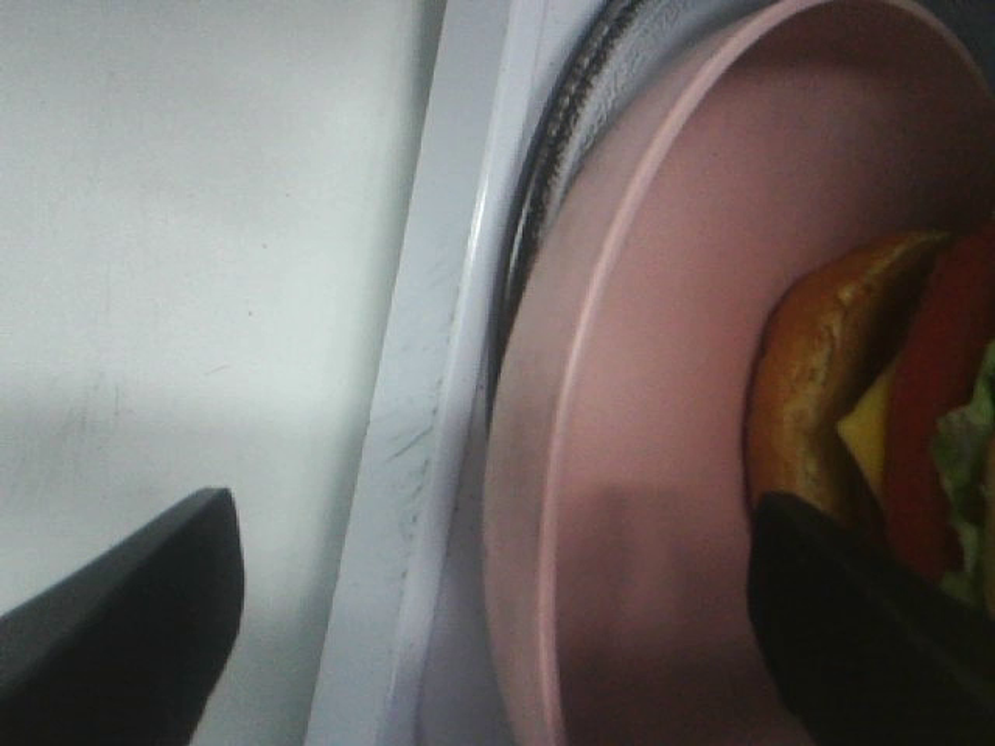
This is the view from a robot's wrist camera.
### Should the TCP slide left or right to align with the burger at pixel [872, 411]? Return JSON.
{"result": "right"}

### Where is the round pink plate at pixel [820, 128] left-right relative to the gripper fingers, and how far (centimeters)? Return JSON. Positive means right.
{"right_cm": 8.2}

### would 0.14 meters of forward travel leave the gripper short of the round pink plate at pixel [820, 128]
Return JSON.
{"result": false}

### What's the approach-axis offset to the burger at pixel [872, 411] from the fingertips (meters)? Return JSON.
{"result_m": 0.039}

